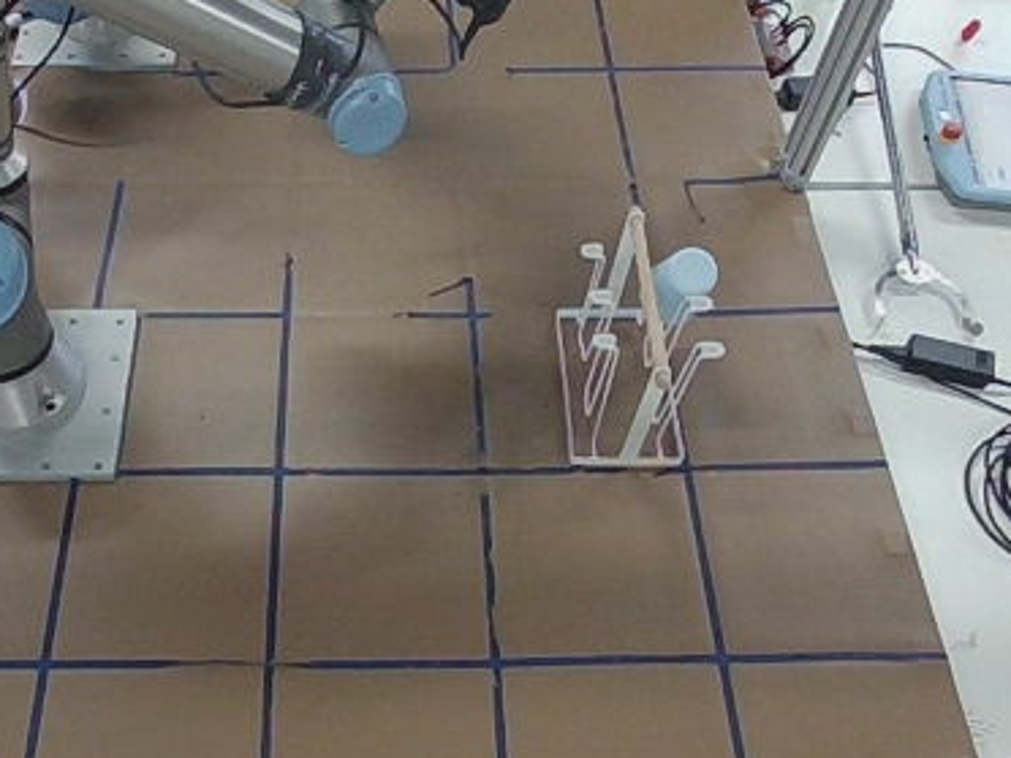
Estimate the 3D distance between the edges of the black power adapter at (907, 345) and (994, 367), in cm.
11.1
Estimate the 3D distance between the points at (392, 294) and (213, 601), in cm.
48.5
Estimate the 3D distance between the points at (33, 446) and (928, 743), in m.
1.023
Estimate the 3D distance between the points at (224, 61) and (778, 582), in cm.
77.7
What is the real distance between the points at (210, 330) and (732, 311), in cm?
67.3
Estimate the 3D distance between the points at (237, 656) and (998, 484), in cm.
95.6
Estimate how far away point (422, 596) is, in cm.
110.1
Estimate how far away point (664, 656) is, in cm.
106.0
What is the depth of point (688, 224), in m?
1.373
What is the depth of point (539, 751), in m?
1.012
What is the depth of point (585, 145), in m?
1.452
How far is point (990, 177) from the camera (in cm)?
147.1
